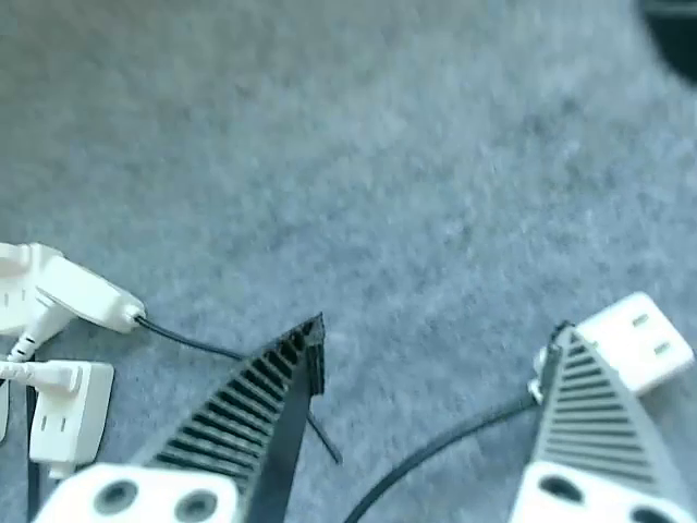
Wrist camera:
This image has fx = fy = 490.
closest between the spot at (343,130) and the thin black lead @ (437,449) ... the thin black lead @ (437,449)
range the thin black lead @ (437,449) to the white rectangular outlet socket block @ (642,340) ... 3 inches
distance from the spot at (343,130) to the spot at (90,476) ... 9 inches
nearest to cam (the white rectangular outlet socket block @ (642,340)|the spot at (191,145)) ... the white rectangular outlet socket block @ (642,340)
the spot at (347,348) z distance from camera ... 9 inches
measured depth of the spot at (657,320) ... 7 inches
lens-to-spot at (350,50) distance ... 11 inches
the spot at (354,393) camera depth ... 9 inches
